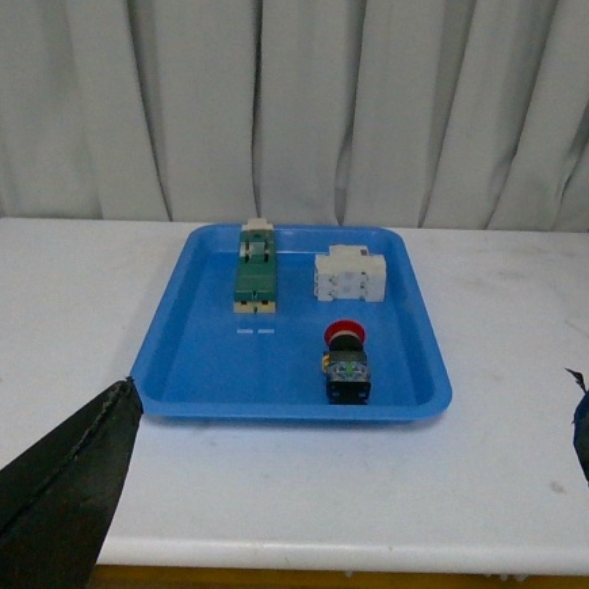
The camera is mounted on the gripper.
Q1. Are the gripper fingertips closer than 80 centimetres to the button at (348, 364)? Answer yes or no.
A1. Yes.

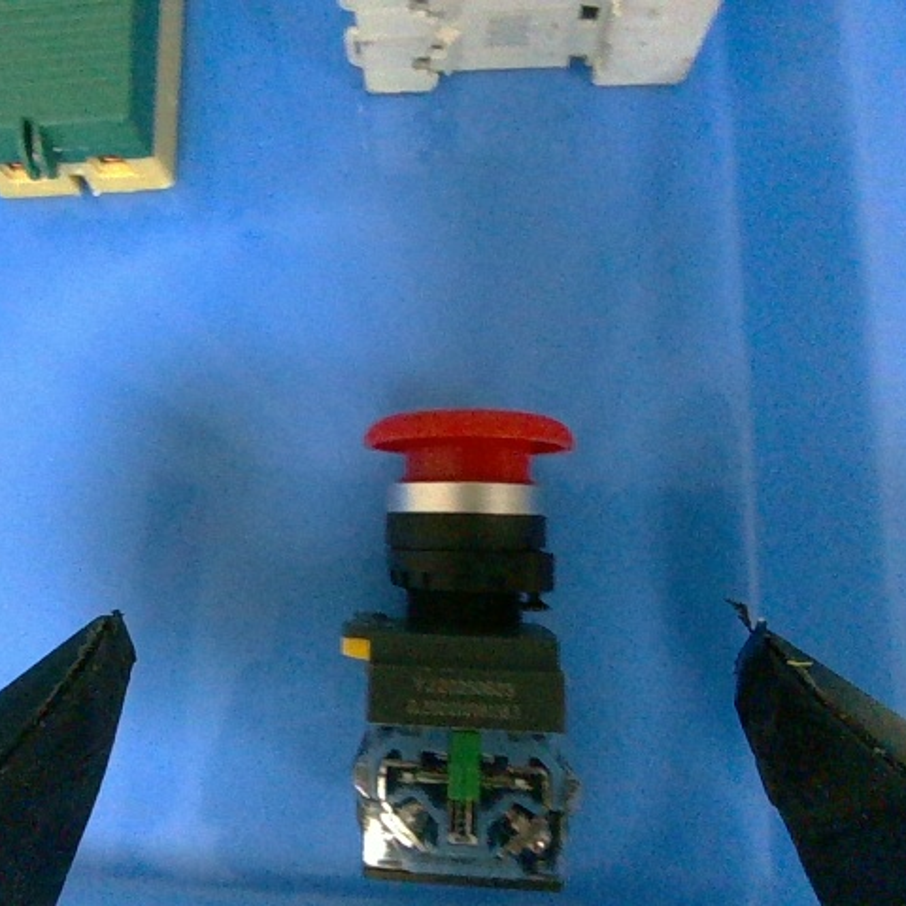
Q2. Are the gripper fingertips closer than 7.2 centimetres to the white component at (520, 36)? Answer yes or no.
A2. No.

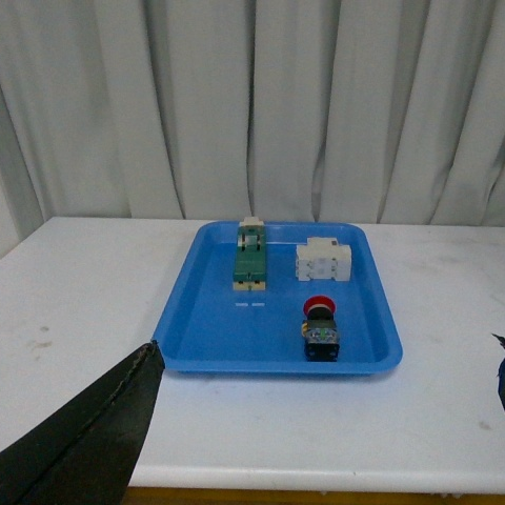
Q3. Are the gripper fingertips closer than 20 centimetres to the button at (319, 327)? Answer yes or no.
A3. No.

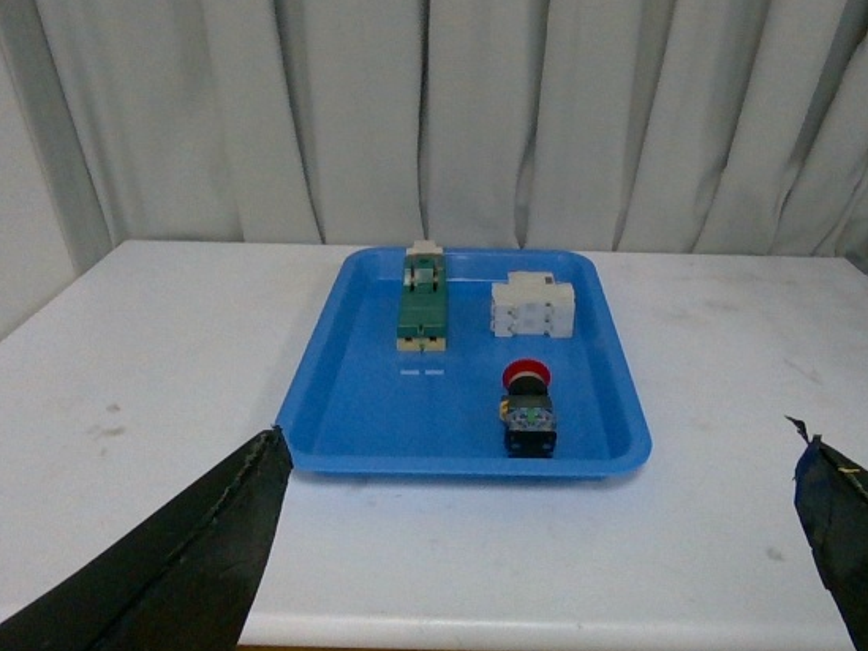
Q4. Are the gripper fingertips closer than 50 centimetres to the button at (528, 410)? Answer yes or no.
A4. Yes.

